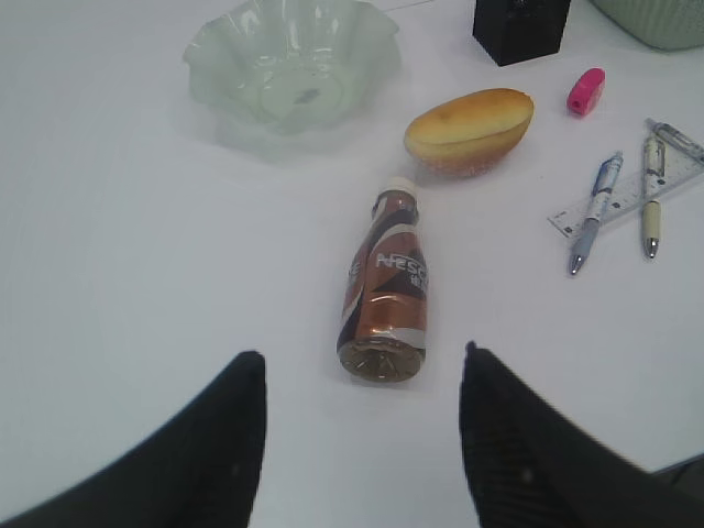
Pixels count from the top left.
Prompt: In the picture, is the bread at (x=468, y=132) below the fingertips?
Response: No.

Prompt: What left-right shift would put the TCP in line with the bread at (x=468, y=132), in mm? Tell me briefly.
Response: From here, 90mm right.

